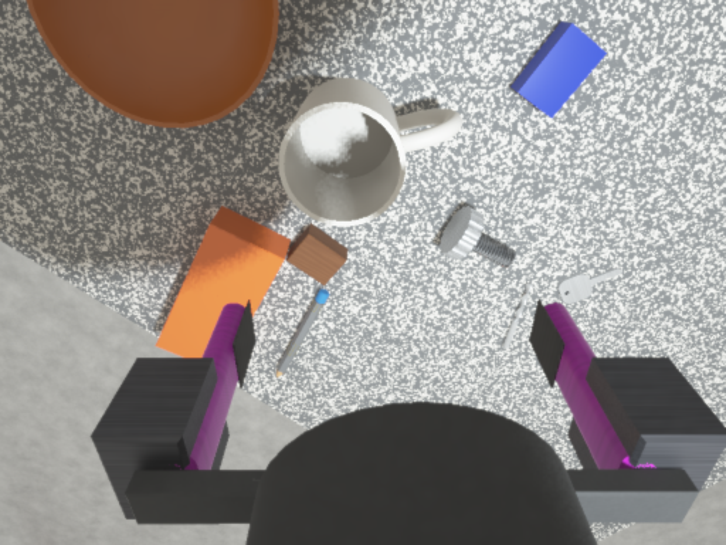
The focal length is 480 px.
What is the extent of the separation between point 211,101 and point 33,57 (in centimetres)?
12.0

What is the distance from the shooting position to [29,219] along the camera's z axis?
36.5 centimetres

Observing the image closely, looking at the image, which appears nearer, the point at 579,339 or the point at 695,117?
the point at 579,339

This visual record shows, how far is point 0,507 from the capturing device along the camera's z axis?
1927 mm

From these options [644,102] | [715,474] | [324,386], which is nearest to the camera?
[644,102]

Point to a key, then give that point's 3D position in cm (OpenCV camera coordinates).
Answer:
(582, 284), at (17.6, 1.0, 38.7)

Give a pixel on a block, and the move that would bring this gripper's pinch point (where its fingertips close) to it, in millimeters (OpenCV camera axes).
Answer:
[318, 254], offset (-42, -28, 205)

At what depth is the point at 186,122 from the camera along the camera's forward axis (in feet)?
0.97

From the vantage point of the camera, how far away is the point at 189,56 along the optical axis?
30.3 cm

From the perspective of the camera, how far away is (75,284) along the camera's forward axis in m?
0.39

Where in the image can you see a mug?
(353, 151)

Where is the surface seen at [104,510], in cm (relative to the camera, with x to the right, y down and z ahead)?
(-103.8, 95.2, 193.2)

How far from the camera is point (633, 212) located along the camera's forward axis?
1.177ft

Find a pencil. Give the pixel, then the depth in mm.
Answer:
(302,331), 406 mm

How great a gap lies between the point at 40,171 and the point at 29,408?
167.4 cm

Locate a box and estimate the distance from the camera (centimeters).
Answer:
(221, 278), 35.1 centimeters

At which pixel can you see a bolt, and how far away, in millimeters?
[468,236], 329 millimeters

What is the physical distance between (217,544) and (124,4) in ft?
7.37

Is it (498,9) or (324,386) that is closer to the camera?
(498,9)

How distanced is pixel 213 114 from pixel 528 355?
1.058 feet

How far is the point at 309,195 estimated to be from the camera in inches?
11.50

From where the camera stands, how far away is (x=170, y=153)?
33.9 cm

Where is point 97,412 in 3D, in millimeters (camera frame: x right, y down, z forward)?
(-912, 479, 1653)
